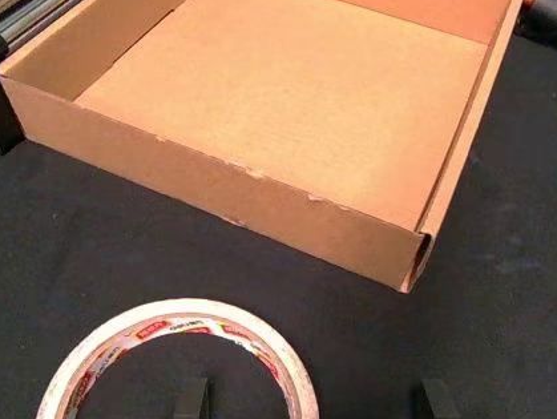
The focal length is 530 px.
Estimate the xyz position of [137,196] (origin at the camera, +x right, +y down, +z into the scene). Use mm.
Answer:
(-64, -6, 239)

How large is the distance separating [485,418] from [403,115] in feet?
0.524

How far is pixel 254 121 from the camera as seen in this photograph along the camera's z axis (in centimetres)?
27.2

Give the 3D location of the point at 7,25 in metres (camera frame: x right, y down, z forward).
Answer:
(-0.120, -0.081, 0.240)

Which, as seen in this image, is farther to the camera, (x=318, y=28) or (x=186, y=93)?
(x=318, y=28)

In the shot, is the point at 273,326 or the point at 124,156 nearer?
the point at 273,326

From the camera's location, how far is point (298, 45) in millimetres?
316

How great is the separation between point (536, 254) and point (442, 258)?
0.043 meters

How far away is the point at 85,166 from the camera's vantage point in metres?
0.251

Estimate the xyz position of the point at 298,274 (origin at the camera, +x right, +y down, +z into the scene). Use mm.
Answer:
(8, 27, 215)

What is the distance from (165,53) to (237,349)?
0.188 metres

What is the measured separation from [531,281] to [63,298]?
7.53 inches

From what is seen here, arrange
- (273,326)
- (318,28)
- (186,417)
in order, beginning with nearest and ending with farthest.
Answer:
1. (186,417)
2. (273,326)
3. (318,28)

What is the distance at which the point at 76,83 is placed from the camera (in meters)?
0.277

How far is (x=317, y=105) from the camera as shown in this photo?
282 mm

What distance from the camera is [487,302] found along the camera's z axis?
20.9 centimetres

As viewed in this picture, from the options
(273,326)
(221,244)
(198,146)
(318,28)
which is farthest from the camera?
(318,28)

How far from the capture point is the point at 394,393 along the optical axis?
7.24 inches

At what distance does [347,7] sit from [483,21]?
3.37 inches

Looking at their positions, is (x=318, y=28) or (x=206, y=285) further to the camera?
(x=318, y=28)

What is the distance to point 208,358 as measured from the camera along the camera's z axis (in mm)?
192

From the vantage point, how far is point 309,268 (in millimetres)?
217

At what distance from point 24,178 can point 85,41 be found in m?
0.079
